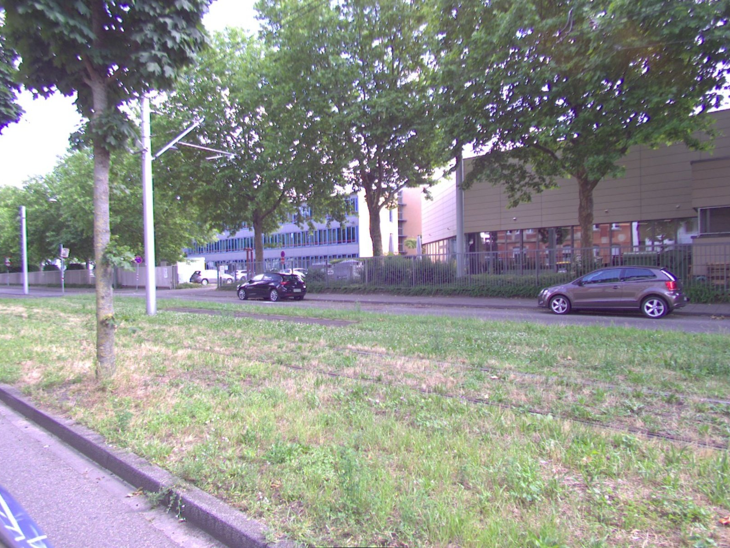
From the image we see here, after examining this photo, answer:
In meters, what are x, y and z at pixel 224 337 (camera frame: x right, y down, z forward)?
(-3.02, 1.33, 9.75)

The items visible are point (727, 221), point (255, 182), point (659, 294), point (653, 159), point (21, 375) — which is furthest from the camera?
point (255, 182)

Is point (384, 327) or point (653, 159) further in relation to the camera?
point (653, 159)

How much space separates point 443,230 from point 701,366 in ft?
93.9

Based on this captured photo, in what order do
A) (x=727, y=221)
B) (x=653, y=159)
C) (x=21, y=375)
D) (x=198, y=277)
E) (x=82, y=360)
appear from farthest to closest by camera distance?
1. (x=198, y=277)
2. (x=653, y=159)
3. (x=727, y=221)
4. (x=82, y=360)
5. (x=21, y=375)

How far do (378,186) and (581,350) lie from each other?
19038 mm

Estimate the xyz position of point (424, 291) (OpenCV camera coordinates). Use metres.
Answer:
(2.90, 0.83, 22.27)

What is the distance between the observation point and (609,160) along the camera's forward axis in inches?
534

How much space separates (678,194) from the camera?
21.9 metres

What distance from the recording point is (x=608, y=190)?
23876 mm

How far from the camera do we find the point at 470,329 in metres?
9.87

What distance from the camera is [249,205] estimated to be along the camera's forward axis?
93.5 ft

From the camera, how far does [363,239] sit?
5401 cm

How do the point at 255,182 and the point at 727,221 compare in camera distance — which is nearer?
the point at 727,221

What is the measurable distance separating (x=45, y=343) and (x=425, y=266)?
666 inches

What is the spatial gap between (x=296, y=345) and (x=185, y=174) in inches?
931

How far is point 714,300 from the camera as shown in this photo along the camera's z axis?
15022 mm

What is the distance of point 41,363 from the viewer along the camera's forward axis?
737 cm

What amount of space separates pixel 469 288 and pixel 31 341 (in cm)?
1610

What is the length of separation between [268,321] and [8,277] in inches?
3164

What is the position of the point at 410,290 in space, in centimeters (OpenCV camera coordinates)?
(228, 78, 2268)

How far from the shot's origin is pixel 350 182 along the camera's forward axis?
2934cm

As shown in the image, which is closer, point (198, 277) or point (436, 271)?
point (436, 271)
